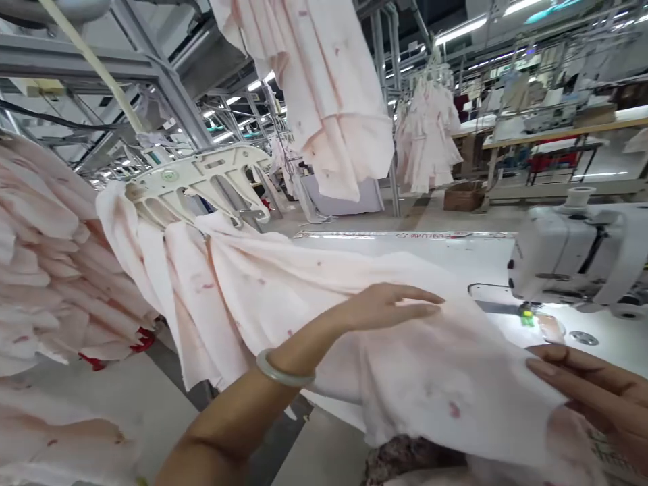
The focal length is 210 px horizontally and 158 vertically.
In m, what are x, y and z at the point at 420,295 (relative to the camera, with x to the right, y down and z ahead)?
(0.121, 0.087, 0.282)

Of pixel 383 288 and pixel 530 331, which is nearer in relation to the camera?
pixel 383 288

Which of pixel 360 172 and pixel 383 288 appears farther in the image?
pixel 360 172

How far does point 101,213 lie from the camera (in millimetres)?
264

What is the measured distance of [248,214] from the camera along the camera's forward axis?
0.312m

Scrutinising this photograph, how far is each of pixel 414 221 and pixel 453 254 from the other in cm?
210.1

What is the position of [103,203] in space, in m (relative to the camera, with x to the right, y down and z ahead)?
(-0.310, -0.074, 0.261)

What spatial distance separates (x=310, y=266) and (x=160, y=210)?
0.959ft

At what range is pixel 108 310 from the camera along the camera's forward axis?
585 millimetres

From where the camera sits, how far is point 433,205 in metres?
2.639

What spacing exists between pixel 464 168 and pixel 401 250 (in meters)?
3.713

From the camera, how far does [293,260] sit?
40.6cm

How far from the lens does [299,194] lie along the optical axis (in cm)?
277.2

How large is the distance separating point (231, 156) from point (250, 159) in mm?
24

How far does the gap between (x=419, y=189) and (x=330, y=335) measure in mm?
2433

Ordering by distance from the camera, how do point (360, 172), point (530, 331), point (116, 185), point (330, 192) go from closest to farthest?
point (116, 185) < point (530, 331) < point (360, 172) < point (330, 192)

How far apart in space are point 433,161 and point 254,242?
91.99 inches

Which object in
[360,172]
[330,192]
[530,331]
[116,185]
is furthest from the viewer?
[330,192]

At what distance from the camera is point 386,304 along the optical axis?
26.1 cm

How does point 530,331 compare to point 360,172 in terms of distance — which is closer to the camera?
point 530,331

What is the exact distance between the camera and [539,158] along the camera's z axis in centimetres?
262.6

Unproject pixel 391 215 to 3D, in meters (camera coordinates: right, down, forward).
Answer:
(0.836, -0.453, 2.759)

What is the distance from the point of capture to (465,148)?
9.890ft
